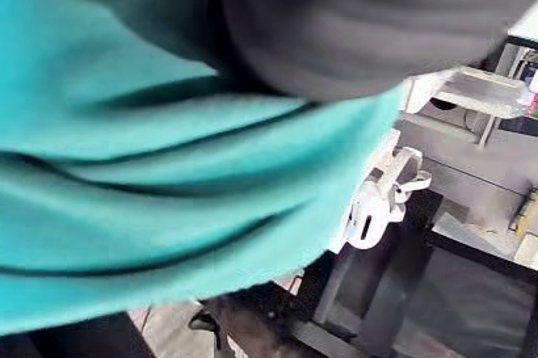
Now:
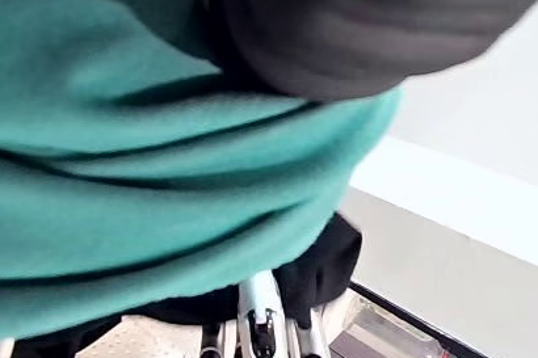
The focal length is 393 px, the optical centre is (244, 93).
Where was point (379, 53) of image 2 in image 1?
on the gripper
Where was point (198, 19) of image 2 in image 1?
moved
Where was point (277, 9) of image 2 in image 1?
on the gripper
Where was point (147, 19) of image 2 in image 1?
moved
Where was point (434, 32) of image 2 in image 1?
on the gripper
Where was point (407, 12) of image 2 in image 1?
on the gripper
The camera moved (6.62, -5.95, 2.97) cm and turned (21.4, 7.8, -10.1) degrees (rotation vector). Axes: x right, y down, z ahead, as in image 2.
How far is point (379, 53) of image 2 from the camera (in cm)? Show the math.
Match in image 1: it moves with the camera, so can't triangulate
Estimated depth ≈ 6.8 cm
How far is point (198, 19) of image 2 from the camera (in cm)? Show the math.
Match in image 1: it moved, so can't triangulate
Estimated depth ≈ 7.8 cm
